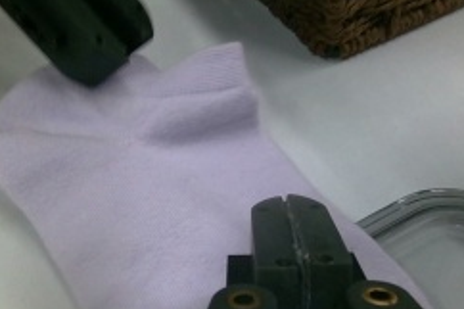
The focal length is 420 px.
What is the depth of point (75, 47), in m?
0.135
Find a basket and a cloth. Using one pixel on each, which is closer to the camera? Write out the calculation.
Basket: at (346, 12), depth ≈ 15.8 cm
Cloth: at (137, 164), depth ≈ 13.1 cm
Compare the depths: 13.1 < 15.8
Closer: cloth
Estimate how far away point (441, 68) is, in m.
0.173
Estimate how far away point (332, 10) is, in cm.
15.6
